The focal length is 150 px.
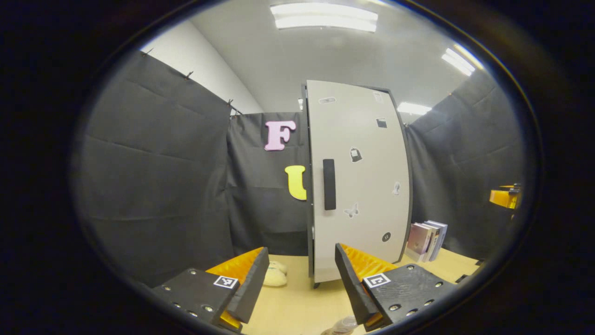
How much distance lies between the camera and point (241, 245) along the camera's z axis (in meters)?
1.069

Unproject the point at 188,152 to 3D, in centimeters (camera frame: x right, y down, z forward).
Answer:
(-78.5, -14.4, 84.5)

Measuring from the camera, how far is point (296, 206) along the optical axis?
3.913ft

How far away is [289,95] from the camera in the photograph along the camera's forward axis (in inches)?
98.93

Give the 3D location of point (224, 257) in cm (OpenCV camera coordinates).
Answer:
(-59.3, 79.6, 90.3)

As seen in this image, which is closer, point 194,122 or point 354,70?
point 194,122

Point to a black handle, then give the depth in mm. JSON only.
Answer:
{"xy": [329, 184], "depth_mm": 352}

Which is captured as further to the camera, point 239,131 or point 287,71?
point 287,71

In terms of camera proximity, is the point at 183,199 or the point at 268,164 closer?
the point at 183,199

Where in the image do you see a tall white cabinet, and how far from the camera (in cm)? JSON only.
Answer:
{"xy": [358, 186], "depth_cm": 36.5}

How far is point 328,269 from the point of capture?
0.323m

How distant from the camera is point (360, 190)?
14.31 inches

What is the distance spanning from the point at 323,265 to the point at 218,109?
157.8cm

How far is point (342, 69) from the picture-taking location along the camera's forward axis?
1.630m

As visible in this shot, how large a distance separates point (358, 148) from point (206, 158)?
3.633 ft

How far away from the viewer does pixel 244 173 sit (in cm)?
123.4

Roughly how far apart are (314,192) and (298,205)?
34.80 inches

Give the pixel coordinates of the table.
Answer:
(297,307)

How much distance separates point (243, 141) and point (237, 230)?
35.89 inches

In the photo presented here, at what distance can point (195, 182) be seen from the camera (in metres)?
0.876
